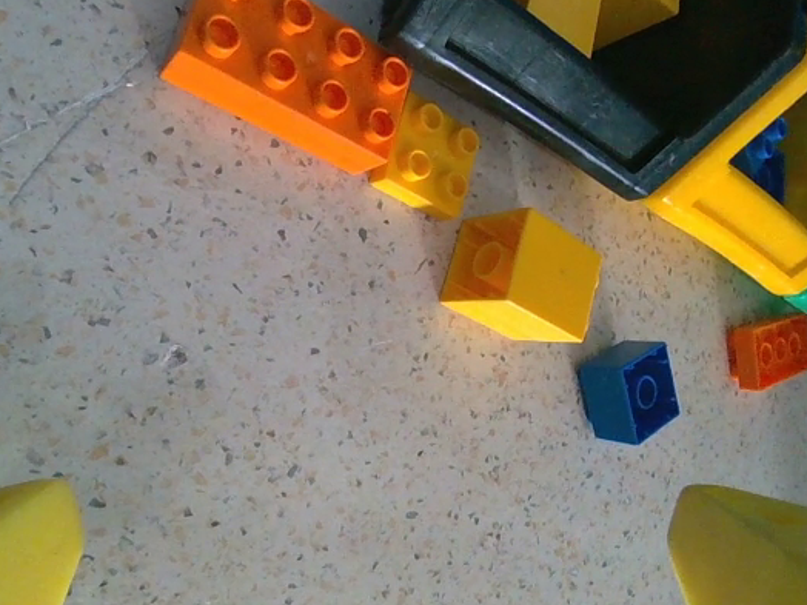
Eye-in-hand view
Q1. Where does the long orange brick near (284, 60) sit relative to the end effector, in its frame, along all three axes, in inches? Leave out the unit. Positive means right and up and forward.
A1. (-0.9, 2.2, 3.7)

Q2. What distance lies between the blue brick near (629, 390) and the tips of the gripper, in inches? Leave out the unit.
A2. 6.7

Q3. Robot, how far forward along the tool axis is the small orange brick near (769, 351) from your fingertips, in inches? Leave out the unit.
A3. 7.7

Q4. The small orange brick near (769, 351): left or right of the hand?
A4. right

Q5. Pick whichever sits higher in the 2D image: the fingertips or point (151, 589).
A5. the fingertips

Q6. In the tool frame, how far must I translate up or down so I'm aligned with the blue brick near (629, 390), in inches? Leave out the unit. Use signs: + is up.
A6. -2.6

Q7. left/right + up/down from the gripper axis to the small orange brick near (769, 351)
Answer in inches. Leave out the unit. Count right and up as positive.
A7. (8.0, -3.6)

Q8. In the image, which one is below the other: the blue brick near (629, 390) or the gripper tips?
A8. the gripper tips

